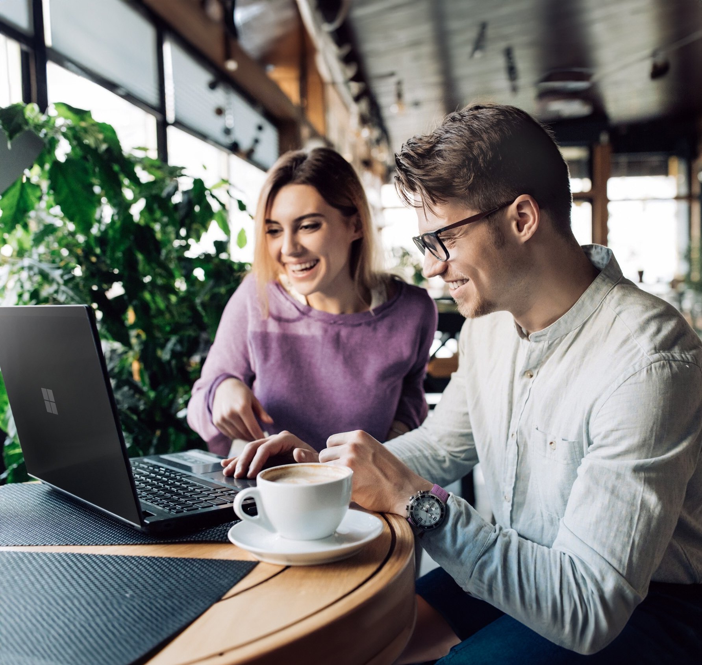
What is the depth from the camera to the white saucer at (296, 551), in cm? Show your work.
Edge pixels: (231, 542), (383, 526)
True span across the line of sight ≈ 17.5 cm
Span in the image = √((383 − 231)² + (542 − 526)²) = 153 px
Focal length ≈ 670 px
Distance = focal length × true span / span in the image = 670 × 17.5 / 153 = 76.6 cm
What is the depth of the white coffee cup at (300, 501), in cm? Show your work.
Edge pixels: (233, 501), (350, 501)
True span across the line of sight ≈ 13.1 cm
Span in the image = 350 − 233 = 117 px
Distance = focal length × true span / span in the image = 670 × 13.1 / 117 = 75.0 cm
